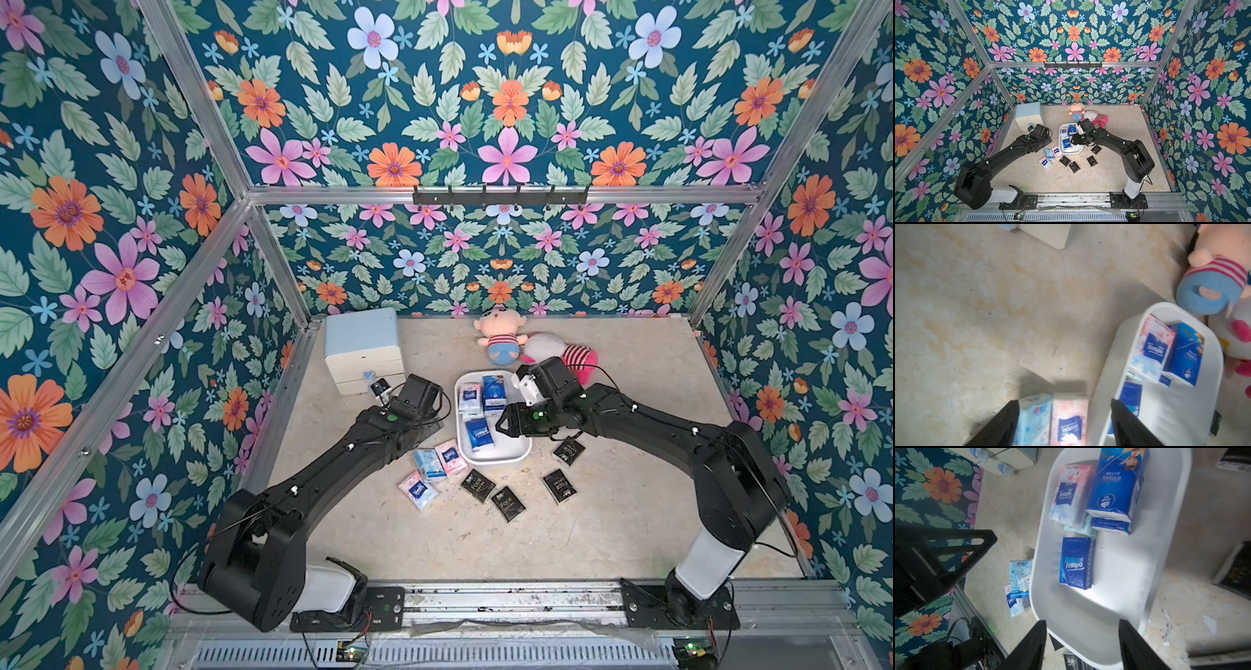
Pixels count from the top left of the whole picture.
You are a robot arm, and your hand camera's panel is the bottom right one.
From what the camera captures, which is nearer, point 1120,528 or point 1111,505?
point 1111,505

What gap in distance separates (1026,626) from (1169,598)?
0.958 feet

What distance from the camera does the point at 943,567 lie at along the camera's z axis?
110mm

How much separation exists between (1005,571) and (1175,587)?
0.373 meters

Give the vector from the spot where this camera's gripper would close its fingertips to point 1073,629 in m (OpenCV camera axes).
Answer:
(-0.006, 0.049, 0.088)

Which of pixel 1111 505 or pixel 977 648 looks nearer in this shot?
pixel 1111 505

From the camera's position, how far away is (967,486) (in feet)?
1.512

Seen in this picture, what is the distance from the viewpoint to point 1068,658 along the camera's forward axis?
20.4cm

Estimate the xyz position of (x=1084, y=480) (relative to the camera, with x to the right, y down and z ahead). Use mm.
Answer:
(9, -87, 152)

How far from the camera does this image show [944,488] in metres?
0.416

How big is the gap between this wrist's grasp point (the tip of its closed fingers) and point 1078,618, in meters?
0.119

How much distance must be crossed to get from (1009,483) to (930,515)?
1.026 feet

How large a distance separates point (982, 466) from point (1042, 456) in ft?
0.552

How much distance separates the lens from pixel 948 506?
43.7 centimetres

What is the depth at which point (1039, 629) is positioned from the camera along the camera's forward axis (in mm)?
83

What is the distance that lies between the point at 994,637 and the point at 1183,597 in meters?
0.463

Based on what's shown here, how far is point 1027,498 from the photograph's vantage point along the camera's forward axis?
0.302m

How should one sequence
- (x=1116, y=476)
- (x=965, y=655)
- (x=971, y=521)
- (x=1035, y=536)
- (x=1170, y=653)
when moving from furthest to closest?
(x=971, y=521) → (x=965, y=655) → (x=1035, y=536) → (x=1170, y=653) → (x=1116, y=476)

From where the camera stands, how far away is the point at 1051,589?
0.724 ft

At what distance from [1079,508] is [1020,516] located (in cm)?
21.4

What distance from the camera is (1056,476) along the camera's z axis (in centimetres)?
17.3

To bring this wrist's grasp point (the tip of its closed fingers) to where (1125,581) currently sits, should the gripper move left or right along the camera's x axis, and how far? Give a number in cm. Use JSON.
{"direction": "right", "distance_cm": 6.9}

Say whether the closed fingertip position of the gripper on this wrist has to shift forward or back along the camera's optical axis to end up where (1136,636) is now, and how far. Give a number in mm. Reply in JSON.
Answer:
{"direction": "back", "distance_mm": 21}

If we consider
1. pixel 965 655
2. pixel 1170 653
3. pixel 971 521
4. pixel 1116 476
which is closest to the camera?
pixel 1116 476

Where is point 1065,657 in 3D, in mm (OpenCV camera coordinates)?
(-19, 156, 207)

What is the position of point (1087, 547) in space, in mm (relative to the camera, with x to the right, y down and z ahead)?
(16, -14, 185)

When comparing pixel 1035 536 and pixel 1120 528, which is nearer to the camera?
pixel 1120 528
